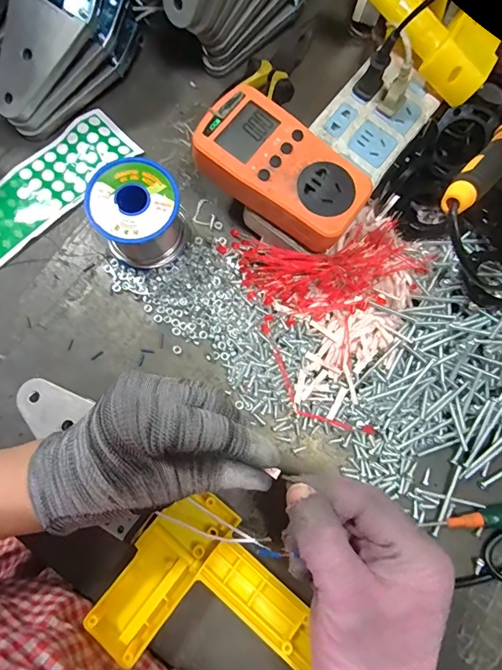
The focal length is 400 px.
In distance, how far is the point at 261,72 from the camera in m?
0.37

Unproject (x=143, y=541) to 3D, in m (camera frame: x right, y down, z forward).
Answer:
(-0.080, 0.154, 0.298)

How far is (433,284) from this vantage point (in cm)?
33.6

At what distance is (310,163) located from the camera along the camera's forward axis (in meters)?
0.29

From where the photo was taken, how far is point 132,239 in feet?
0.93

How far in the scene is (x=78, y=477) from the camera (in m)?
0.20

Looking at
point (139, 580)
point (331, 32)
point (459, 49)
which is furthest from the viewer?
point (331, 32)

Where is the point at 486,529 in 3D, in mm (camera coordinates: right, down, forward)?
(185, 153, 314)

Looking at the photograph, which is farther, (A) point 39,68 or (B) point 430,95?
(B) point 430,95

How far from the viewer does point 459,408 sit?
318 millimetres

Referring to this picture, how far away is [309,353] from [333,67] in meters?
0.29

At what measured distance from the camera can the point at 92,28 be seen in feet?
1.04

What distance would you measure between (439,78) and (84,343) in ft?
1.23

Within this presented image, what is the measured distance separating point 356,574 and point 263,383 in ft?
0.50

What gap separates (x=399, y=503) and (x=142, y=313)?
0.26 metres

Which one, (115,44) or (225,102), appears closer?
(225,102)

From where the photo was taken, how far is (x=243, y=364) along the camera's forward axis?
1.062ft

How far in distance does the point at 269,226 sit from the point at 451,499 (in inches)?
10.17

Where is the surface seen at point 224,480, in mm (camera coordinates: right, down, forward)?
(-15, 81, 222)

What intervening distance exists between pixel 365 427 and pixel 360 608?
0.15 metres

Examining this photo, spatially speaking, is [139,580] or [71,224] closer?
[139,580]

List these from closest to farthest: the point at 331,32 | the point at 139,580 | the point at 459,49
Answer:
1. the point at 139,580
2. the point at 459,49
3. the point at 331,32

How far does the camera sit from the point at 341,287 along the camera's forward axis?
0.32 m
